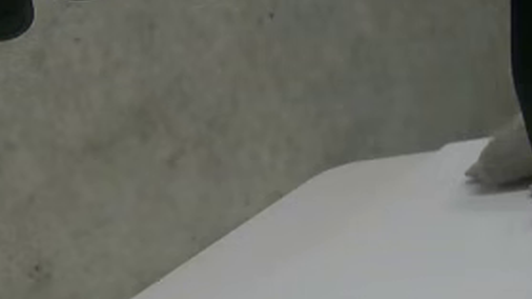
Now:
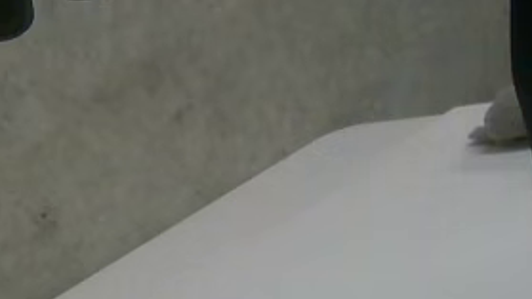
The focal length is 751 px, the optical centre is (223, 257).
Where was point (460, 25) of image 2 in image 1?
[449, 59]
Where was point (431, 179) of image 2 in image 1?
[429, 221]
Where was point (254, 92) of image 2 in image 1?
[246, 134]
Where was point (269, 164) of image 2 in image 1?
[264, 206]
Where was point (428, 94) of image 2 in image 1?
[420, 128]
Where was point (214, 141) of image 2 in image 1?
[208, 186]
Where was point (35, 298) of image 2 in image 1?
out of view
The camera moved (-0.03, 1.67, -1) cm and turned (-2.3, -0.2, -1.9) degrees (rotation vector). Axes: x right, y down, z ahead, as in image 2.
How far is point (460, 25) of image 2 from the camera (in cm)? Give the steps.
Match in image 1: (449, 59)
Lens distortion: small
Without the rotation = (449, 59) rotated by (2.3, 0.2, 1.9) degrees = (461, 34)
Disparity in y = 34 − 25 = 9 px, too small to triangulate
Estimated depth ≈ 120.3 cm
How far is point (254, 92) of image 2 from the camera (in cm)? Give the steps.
Match in image 1: (246, 134)
Lens distortion: small
Without the rotation = (246, 134) rotated by (2.3, 0.2, 1.9) degrees = (253, 104)
Disparity in y = 104 − 92 = 12 px
Pixels from centre = 104 − 257 = -153 px
Depth = (focal length × move down − pixels from centre × move ahead) / disparity = (751 × 1.67 − (-153) × (-1)) / 12 = (1254.17 − 153) / 12 = 1101.17 / 12 = 91.8 cm
